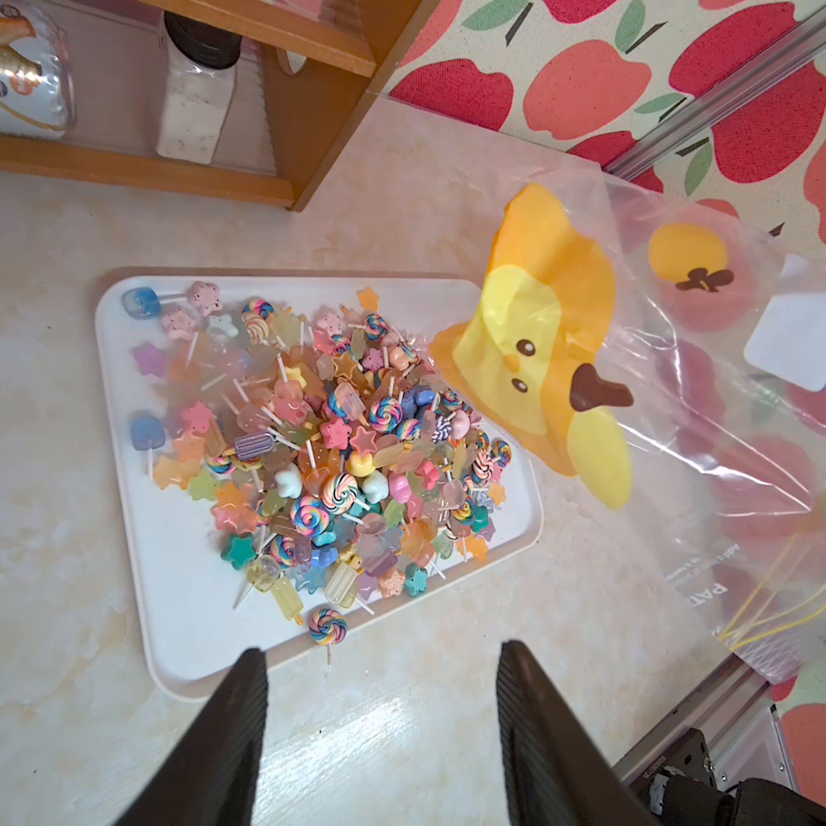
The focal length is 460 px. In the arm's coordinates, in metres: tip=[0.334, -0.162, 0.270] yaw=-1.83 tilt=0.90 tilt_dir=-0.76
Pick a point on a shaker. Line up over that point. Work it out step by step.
Shaker: at (194, 94)
Spot straight below the gripper: (175, 588)
Gap right in the image: about -0.035 m (measured parallel to the ground, though from here the point appears right of the landing spot)
Gap up in the image: about 0.281 m
Image right, in the arm's axes = (cos(yaw), sin(yaw)) = (cos(-1.83), sin(-1.83)) = (-0.256, -0.967)
Image up, in the arm's axes = (-sin(yaw), cos(yaw)) = (0.967, -0.256)
Move = gap right * image right + gap up * image up = -0.035 * (-0.256, -0.967) + 0.281 * (0.967, -0.256) = (0.281, -0.038) m
Goal = tip + move = (0.334, -0.162) + (0.281, -0.038) = (0.615, -0.200) m
Length of the move = sqrt(0.281^2 + (-0.038)^2) = 0.284 m
Lined up already (within 0.02 m)? 0.284 >= 0.02, so no
